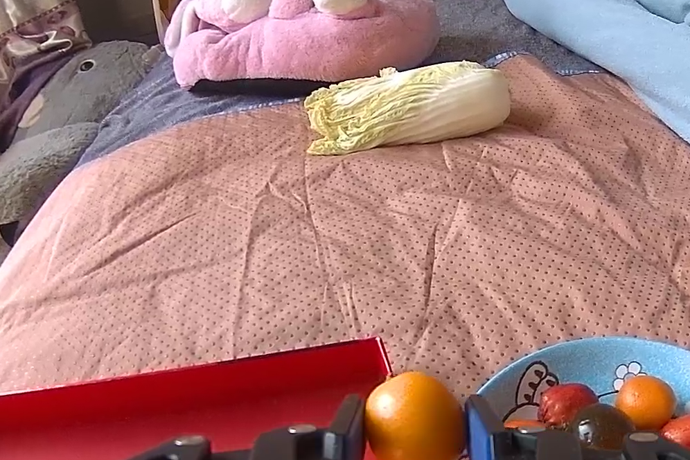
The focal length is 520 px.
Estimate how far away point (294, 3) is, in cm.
56.1
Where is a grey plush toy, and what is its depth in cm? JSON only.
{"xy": [37, 167], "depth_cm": 72.3}
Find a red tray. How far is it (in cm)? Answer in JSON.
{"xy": [58, 452], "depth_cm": 25.6}
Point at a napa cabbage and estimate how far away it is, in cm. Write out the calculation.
Pixel: (408, 109)
Opposite edges: (308, 119), (509, 93)
Size in pixels = √((509 − 308)² + (119 − 93)²) = 203 px
True size ≈ 20.9 cm
Depth = focal length × true size ÷ size in pixels = 520 × 20.9 ÷ 203 = 53.5 cm
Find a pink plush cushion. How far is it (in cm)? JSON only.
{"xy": [301, 29], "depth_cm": 55.3}
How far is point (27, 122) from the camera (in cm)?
99.5
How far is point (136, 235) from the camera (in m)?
0.414
